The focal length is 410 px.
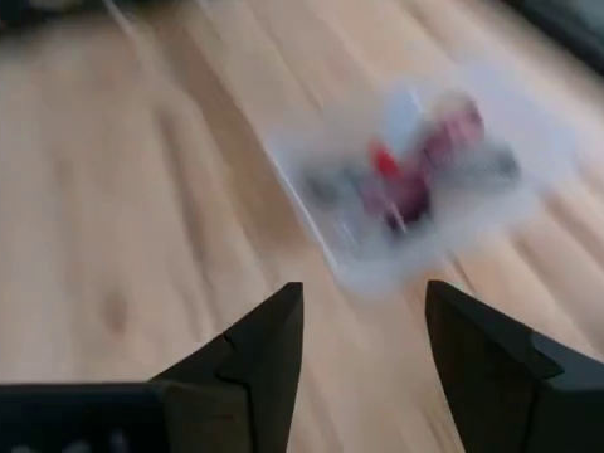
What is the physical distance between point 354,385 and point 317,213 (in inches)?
5.26

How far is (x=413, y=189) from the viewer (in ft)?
1.064

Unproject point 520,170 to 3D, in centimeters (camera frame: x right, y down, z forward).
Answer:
(17.9, -4.6, 31.9)

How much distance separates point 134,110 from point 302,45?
188 mm

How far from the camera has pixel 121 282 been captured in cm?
31.9

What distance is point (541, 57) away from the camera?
1.257 ft

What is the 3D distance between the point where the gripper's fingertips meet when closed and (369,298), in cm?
18.0

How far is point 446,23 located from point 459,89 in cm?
10.6

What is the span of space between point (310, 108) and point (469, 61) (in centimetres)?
16.9

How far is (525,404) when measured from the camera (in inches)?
2.31

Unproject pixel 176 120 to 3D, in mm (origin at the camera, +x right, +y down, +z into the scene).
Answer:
(-121, -104, 407)

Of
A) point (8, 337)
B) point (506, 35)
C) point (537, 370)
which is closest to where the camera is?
point (537, 370)

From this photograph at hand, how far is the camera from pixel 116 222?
1.151ft

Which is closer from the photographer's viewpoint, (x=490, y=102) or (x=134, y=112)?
(x=490, y=102)

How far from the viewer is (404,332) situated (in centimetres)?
26.7

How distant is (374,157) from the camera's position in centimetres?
34.6

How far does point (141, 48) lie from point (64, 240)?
0.252 meters

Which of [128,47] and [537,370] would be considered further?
[128,47]

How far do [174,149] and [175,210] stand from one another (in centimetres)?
7.1

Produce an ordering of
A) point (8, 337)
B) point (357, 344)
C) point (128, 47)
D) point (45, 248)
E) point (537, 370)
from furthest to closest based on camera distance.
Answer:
1. point (128, 47)
2. point (45, 248)
3. point (8, 337)
4. point (357, 344)
5. point (537, 370)

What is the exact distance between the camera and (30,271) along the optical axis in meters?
0.337

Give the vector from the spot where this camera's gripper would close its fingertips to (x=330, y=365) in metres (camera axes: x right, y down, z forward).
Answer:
(0.000, 0.072, 0.155)

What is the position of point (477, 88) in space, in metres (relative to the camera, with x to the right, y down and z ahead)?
(0.167, -0.131, 0.373)

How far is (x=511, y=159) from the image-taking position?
0.326 metres

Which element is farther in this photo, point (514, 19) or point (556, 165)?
point (514, 19)

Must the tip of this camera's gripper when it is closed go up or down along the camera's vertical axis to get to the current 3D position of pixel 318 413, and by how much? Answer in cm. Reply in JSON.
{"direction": "down", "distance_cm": 9.7}

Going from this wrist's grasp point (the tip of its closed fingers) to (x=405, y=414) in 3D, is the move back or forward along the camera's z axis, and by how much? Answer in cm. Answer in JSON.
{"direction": "forward", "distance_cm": 13.3}
